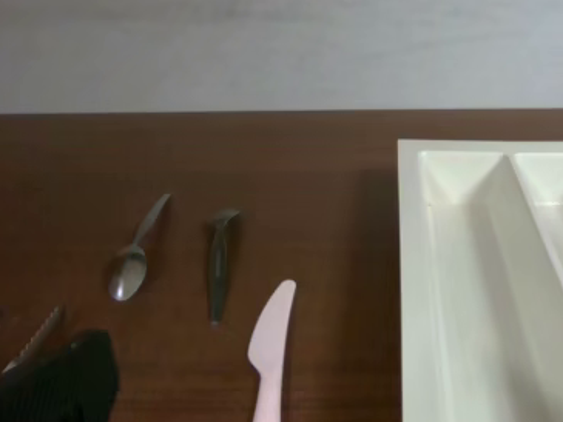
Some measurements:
Please say if the pink knife is on the left or right of the tool.
left

Please say if the shiny metal spoon at (130, 274) is on the left or right of the tool.
left

how much further forward from fingertips to the pink knife
Use cm. Digits only.
15.7

What's the camera's distance to the shiny metal spoon at (130, 274) in cm? Digits only.
35.5

